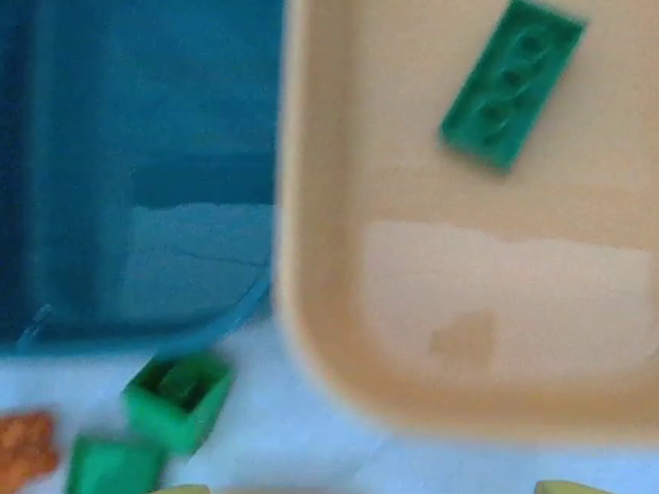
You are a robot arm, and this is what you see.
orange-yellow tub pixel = 524,314
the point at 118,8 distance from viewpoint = 12.5 inches
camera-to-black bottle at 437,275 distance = Can't see any black bottle
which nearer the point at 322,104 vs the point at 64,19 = The point at 322,104
